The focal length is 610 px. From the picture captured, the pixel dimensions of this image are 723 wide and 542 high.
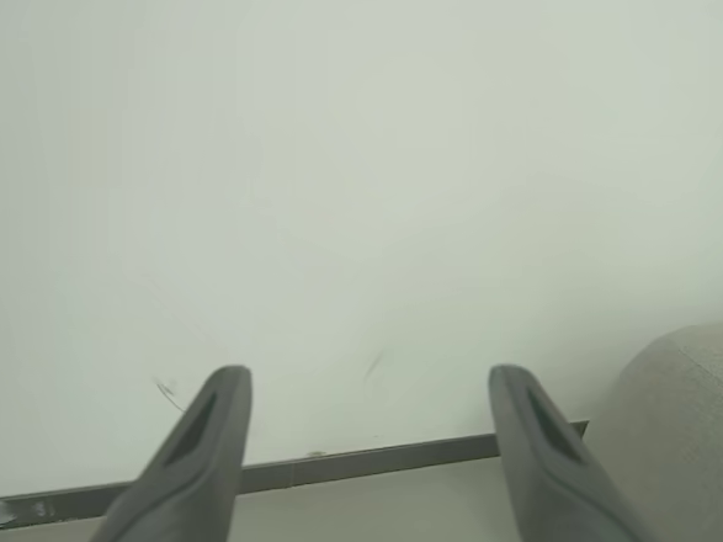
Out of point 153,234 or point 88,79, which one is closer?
point 88,79

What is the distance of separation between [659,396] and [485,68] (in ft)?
1.299

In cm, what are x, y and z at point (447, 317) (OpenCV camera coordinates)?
(11.6, 6.1, 79.6)

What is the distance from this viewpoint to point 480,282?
2.575 ft

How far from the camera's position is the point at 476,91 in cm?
66.9

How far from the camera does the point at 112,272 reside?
646 mm

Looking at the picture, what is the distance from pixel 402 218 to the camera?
2.340 ft

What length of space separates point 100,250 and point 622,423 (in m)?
0.594

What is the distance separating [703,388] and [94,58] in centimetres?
65.4

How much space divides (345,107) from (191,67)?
0.156 m

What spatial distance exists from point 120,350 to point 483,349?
1.536 ft

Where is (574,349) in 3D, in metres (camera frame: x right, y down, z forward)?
(0.320, 0.117, 0.888)

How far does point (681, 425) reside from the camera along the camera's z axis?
579 mm

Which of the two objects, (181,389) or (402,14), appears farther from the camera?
(181,389)

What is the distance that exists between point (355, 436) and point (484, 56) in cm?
51.9

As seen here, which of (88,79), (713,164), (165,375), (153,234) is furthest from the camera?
(713,164)

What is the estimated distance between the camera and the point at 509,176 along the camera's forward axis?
0.727 meters

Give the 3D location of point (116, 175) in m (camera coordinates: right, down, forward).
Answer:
(-0.241, -0.094, 0.607)

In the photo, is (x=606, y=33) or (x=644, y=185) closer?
(x=606, y=33)

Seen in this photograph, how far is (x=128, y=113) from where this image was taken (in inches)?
23.08

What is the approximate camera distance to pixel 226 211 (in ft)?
2.139

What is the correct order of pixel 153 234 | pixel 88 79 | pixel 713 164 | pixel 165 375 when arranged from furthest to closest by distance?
pixel 713 164 → pixel 165 375 → pixel 153 234 → pixel 88 79

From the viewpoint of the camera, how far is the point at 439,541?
2.544 feet
